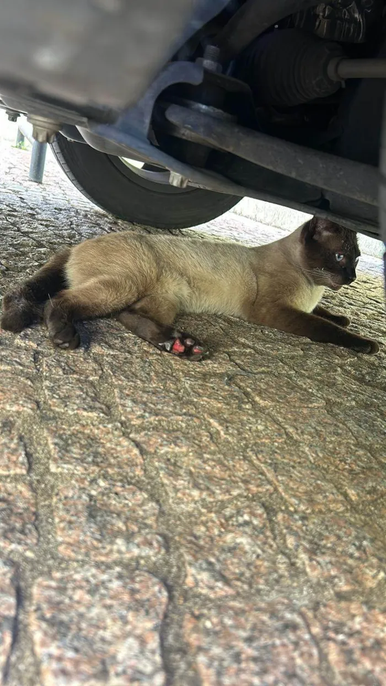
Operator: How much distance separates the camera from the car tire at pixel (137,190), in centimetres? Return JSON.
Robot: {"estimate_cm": 228.7}
